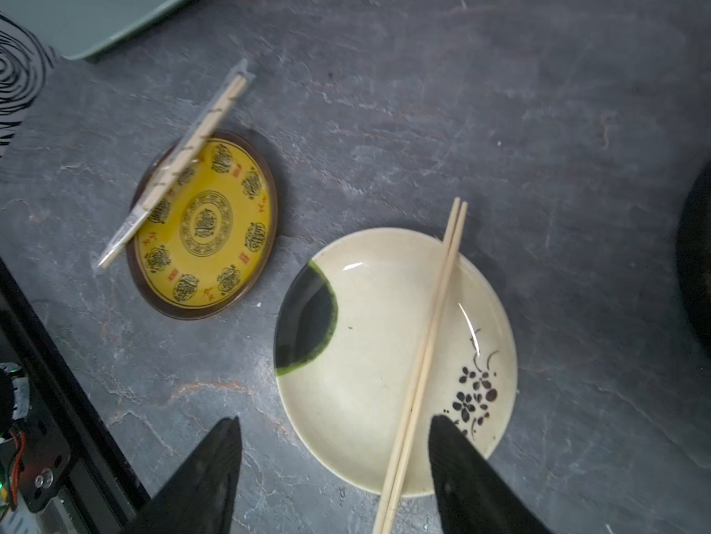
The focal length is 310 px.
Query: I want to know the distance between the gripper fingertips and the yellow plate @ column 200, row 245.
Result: 21.7 centimetres.
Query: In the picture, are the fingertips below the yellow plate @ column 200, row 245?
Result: Yes.
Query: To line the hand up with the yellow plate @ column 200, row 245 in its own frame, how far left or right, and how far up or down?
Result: 11.7 centimetres to the left, then 2.8 centimetres down.
